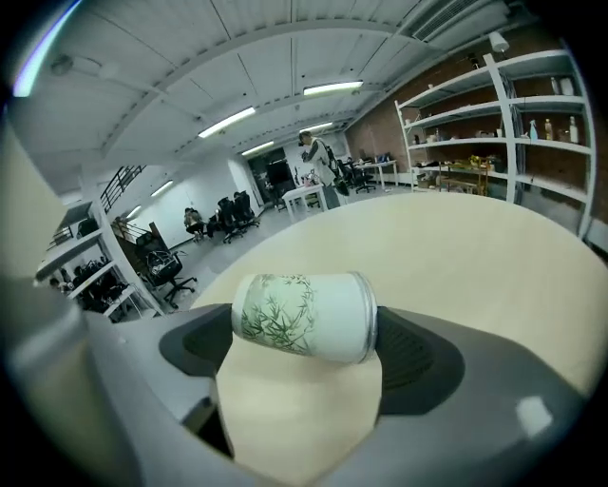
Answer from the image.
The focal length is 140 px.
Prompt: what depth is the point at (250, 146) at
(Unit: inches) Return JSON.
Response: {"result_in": 185.5}

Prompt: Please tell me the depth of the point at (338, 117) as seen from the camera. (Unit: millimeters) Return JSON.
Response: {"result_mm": 4446}

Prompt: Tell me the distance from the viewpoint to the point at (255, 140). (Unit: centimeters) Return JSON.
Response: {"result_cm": 464.0}

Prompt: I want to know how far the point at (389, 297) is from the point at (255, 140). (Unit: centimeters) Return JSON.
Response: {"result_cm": 618.0}

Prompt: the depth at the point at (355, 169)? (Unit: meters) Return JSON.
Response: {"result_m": 4.355}

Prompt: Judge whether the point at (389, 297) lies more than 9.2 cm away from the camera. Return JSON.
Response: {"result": true}

